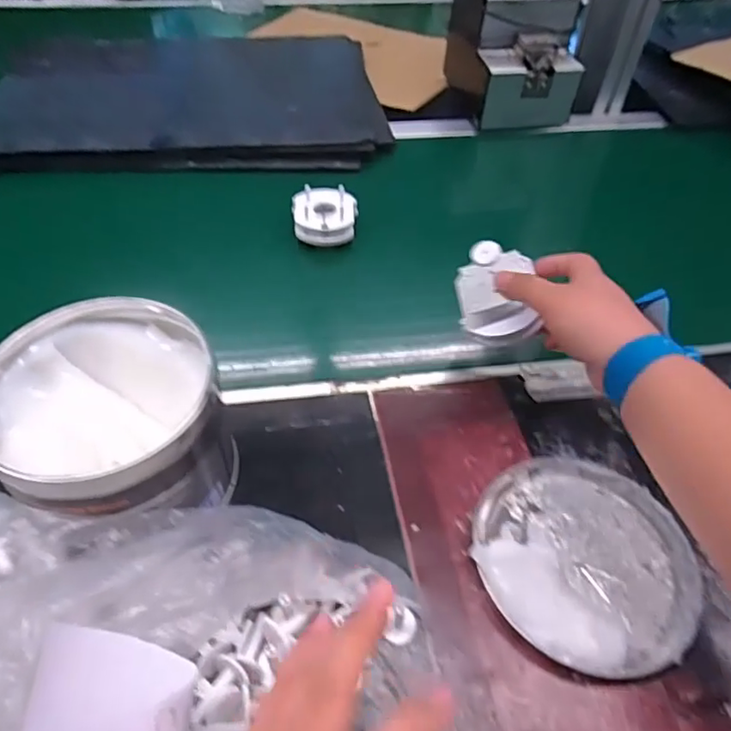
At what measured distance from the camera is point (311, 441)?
1.343ft

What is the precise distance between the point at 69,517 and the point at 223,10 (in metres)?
1.080

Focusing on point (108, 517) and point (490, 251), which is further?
point (490, 251)

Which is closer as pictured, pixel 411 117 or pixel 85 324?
pixel 85 324

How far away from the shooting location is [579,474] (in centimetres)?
39.4

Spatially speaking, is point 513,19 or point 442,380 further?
point 513,19

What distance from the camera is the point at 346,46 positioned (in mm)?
928

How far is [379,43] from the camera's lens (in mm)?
949

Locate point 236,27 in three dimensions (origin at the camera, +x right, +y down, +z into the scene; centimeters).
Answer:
(-25.4, -66.8, 110.3)

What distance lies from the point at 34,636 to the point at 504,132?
2.450ft

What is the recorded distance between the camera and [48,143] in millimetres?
648

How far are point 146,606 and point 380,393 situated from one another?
0.224m

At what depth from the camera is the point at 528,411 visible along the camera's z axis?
1.428 feet

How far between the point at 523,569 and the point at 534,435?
11.6 centimetres

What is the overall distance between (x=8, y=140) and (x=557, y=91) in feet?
2.190

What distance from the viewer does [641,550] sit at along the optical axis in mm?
367

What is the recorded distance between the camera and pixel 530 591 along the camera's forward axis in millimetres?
327

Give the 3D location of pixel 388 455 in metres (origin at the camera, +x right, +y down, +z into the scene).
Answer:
(0.016, 0.063, 0.402)

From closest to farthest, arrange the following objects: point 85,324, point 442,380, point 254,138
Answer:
point 85,324 < point 442,380 < point 254,138

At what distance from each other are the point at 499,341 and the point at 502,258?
0.202 ft

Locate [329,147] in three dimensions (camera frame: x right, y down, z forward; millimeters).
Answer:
(-42, -256, 663)

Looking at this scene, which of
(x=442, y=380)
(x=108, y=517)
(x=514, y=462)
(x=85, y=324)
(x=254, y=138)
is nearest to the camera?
(x=108, y=517)

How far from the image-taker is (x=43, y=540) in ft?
0.941
